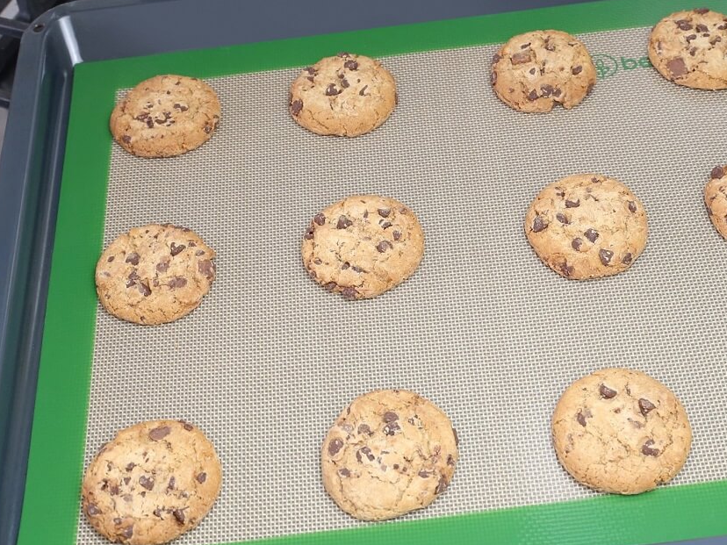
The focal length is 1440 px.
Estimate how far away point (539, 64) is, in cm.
75.5
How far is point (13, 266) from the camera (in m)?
0.690
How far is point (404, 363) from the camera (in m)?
0.689
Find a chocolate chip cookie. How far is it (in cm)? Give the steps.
Pixel: (151, 484)
Endpoints: (87, 520), (213, 448)
Size in the image = sqrt((213 - 87)^2 + (520 - 448)^2) = 145 px
Physical size ≈ 6.5 cm
Depth = focal length * physical size / size in the image = 1440 * 6.5 / 145 = 64.6 cm
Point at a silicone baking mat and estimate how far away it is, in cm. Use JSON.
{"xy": [466, 313], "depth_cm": 70.4}
